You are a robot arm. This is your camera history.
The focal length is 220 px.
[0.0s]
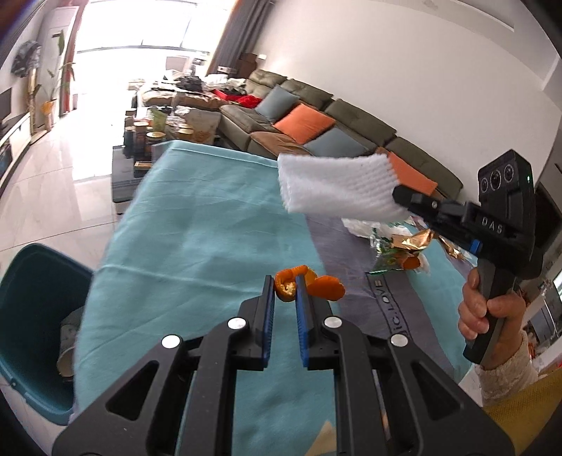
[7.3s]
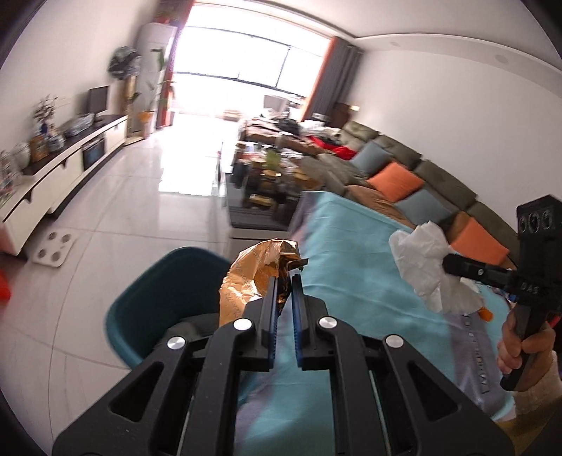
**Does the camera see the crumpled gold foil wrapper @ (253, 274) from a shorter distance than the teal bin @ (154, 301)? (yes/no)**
Yes

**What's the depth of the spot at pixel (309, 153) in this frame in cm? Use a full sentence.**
Relative to the camera, the spot at pixel (309, 153) sits at a depth of 239.8 centimetres.

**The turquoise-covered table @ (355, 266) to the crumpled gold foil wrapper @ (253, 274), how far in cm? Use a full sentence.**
The crumpled gold foil wrapper @ (253, 274) lies at a distance from the turquoise-covered table @ (355, 266) of about 20.5 centimetres.

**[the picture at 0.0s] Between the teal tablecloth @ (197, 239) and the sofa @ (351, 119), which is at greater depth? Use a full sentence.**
In terms of distance to the camera, between the teal tablecloth @ (197, 239) and the sofa @ (351, 119) the larger belongs to the sofa.

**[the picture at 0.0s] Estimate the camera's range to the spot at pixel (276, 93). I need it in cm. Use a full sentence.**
Seen from the camera, the spot at pixel (276, 93) lies at a depth of 203.0 centimetres.

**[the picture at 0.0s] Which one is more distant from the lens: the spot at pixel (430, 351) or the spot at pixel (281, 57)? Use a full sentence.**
Between the spot at pixel (430, 351) and the spot at pixel (281, 57), the one lying at greater depth is the spot at pixel (281, 57).

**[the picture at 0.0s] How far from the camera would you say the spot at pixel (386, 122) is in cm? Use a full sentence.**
The distance from the camera to the spot at pixel (386, 122) is 168.7 centimetres.

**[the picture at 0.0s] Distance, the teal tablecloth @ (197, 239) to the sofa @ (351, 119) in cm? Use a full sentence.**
The teal tablecloth @ (197, 239) and the sofa @ (351, 119) are 195.4 centimetres apart.

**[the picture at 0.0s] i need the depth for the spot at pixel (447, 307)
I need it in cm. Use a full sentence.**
The distance between the camera and the spot at pixel (447, 307) comes out to 28.0 centimetres.

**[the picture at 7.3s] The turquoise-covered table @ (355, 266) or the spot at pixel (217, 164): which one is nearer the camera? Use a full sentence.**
Between the turquoise-covered table @ (355, 266) and the spot at pixel (217, 164), the lens is nearest to the turquoise-covered table @ (355, 266).

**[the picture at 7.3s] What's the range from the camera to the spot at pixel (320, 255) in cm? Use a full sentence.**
Seen from the camera, the spot at pixel (320, 255) lies at a depth of 30.0 centimetres.

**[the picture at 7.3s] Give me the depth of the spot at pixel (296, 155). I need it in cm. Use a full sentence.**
The spot at pixel (296, 155) is at a depth of 138.6 centimetres.

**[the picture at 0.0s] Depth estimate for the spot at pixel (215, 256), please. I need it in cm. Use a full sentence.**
The distance from the camera to the spot at pixel (215, 256) is 19.3 centimetres.

